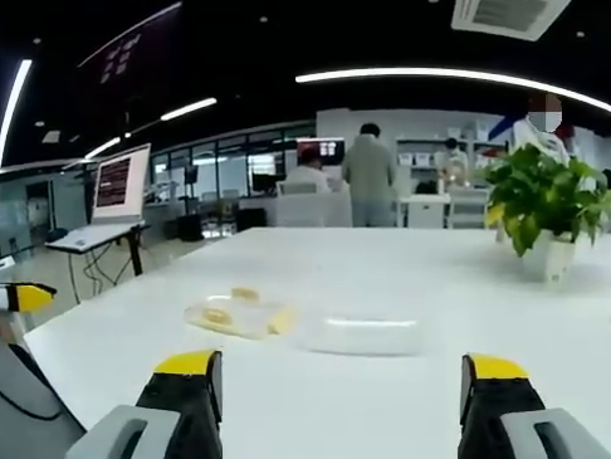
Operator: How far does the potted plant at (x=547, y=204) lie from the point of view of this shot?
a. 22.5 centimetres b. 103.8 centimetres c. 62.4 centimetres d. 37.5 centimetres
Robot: d
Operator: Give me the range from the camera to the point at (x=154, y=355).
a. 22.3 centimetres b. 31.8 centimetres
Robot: b
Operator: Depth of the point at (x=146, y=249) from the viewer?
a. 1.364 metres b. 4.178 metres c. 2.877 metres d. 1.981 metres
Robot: b
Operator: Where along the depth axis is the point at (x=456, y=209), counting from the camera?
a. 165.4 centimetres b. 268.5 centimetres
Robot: b
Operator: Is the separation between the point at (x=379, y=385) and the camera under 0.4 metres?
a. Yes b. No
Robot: a
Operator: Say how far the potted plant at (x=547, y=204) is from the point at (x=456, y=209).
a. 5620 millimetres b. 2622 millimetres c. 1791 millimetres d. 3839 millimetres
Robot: b
